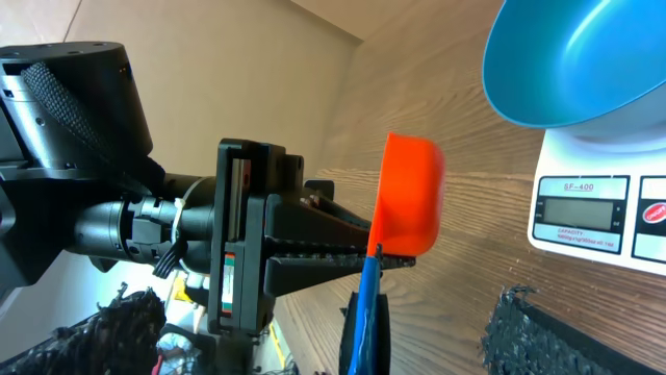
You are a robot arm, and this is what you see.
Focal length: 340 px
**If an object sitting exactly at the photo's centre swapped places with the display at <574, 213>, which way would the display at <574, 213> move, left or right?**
left

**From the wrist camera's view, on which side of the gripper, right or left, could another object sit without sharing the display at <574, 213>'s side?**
left

